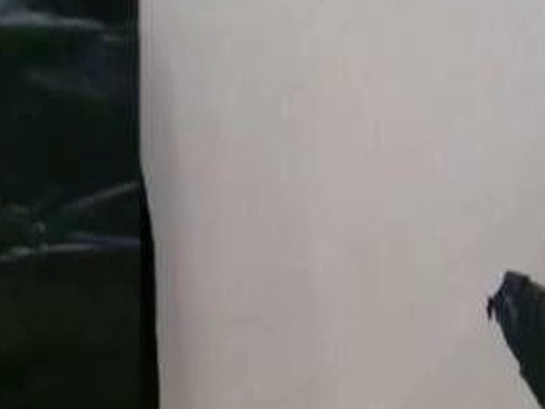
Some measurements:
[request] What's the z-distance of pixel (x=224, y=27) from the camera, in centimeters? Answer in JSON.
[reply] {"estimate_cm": 51.3}
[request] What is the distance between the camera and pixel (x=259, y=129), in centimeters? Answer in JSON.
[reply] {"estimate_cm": 53.0}
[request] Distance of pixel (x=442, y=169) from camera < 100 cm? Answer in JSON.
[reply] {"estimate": true}
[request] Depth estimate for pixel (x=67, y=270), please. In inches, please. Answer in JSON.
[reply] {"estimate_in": 17.8}
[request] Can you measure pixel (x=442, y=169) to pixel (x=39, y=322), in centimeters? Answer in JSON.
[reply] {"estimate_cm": 34.5}
